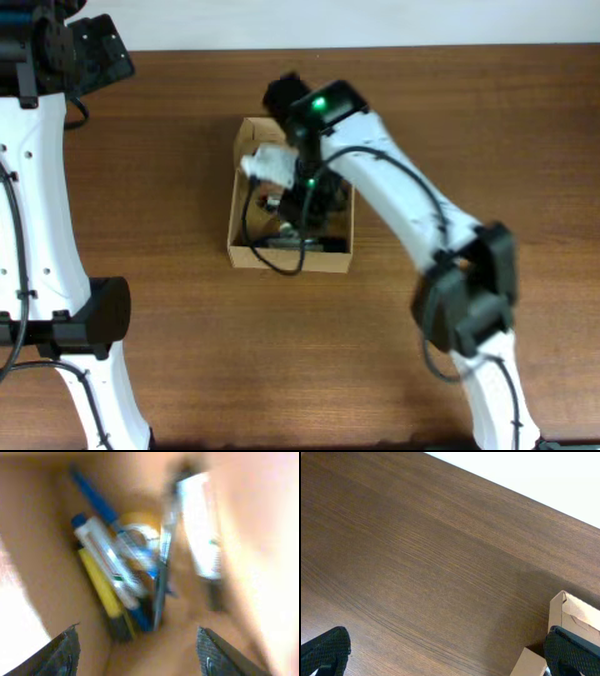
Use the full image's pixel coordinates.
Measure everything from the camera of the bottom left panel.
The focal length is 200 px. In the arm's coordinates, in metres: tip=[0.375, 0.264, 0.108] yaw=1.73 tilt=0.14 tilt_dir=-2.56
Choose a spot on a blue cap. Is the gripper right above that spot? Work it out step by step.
Blue cap: pixel (78, 520)
Where the gripper would land: (145, 571)
Gap right in the picture ≈ -0.054 m
Gap up in the picture ≈ 0.046 m
Picture right, in the arm's axes = (cos(yaw), sin(yaw)) = (cos(1.73), sin(1.73)) = (-0.159, 0.987)
Picture up, in the arm's axes = (-sin(yaw), cos(yaw)) = (-0.987, -0.159)
Move = gap right × picture right + gap up × picture up = -0.054 × (-0.159, 0.987) + 0.046 × (-0.987, -0.159) = (-0.037, -0.061) m
New position = tip + move = (0.375, 0.264) + (-0.037, -0.061) = (0.338, 0.203) m
Length of the move = √((-0.037)² + (-0.061)²) = 0.071 m
Lined up (within 0.02 m)? 0.071 ≥ 0.02, so no
